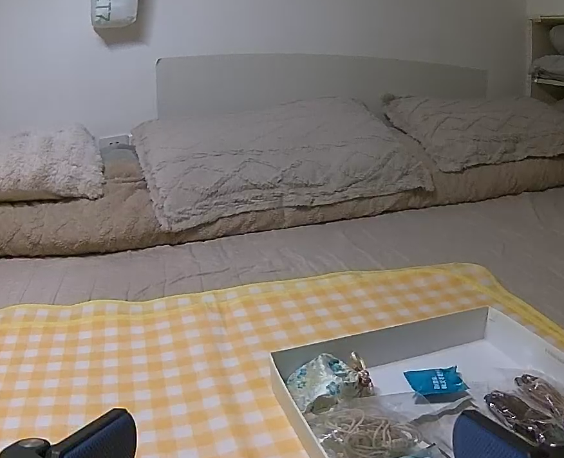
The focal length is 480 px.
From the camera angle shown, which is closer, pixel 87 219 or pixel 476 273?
pixel 476 273

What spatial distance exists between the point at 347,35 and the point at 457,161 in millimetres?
539

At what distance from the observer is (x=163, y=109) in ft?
4.36

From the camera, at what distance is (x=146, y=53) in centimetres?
127.2

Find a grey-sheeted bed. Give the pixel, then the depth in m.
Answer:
(553, 251), 0.921 m

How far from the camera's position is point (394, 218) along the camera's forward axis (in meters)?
1.15

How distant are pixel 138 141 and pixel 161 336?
2.273 ft

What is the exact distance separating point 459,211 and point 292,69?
64.9 centimetres

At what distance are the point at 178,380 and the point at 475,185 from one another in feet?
3.34

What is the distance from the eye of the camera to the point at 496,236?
1014 millimetres

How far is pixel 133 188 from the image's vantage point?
1067 mm

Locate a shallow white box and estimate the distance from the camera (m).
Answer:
(424, 338), 0.577 m

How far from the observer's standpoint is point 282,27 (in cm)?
137.1

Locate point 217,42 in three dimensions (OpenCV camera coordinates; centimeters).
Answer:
(-18.6, -55.3, 132.8)

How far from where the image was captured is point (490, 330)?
23.48 inches

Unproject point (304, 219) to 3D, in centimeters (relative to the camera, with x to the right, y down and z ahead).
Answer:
(5.1, -2.3, 111.4)

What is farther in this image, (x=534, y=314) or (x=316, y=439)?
(x=534, y=314)

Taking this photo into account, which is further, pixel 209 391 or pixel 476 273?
pixel 476 273

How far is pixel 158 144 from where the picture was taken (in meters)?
1.16

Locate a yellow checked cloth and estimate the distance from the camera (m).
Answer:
(102, 366), 0.575 m
